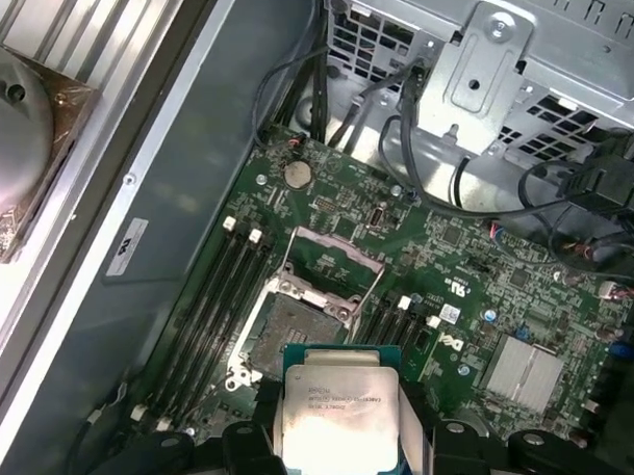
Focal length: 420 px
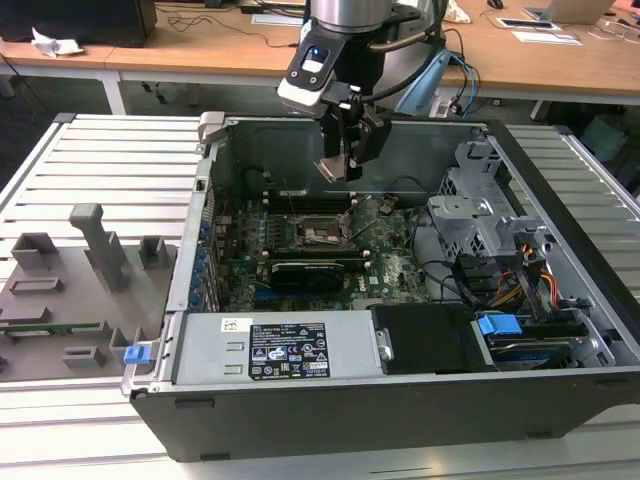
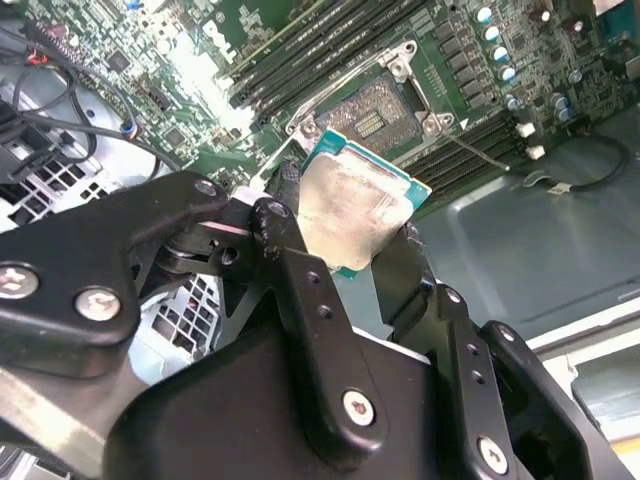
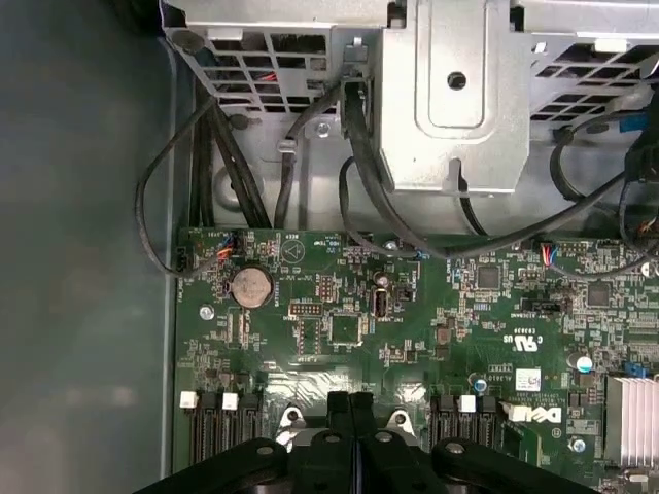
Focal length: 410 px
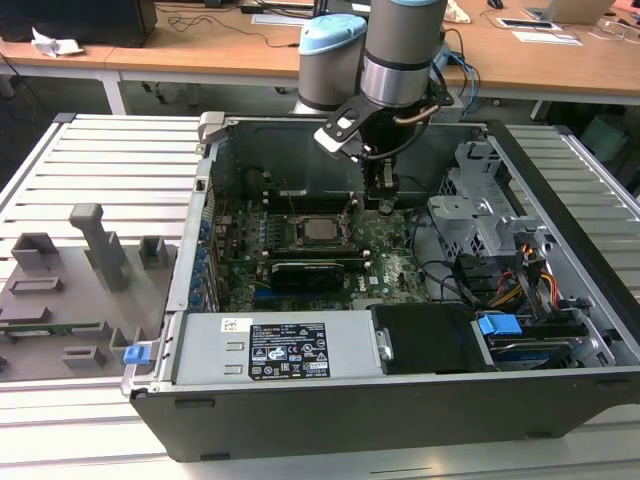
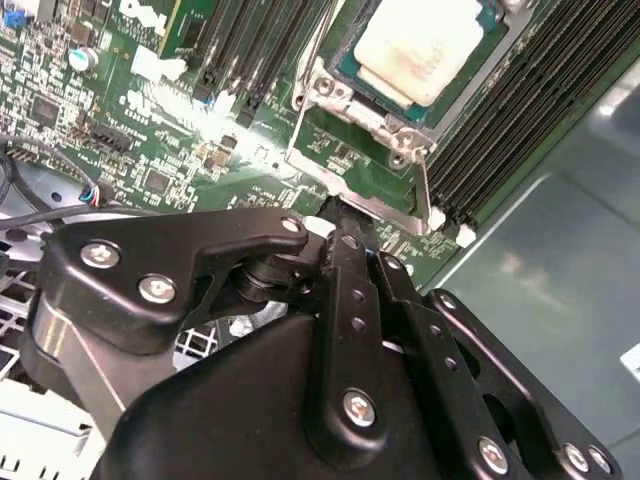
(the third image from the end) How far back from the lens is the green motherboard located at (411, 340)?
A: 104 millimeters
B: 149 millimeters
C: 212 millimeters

C: 212 millimeters

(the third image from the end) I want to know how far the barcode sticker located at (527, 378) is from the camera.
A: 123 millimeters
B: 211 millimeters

B: 211 millimeters

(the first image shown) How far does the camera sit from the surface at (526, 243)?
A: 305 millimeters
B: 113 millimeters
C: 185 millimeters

A: 305 millimeters

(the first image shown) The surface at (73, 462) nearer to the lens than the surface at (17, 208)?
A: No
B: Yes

B: Yes

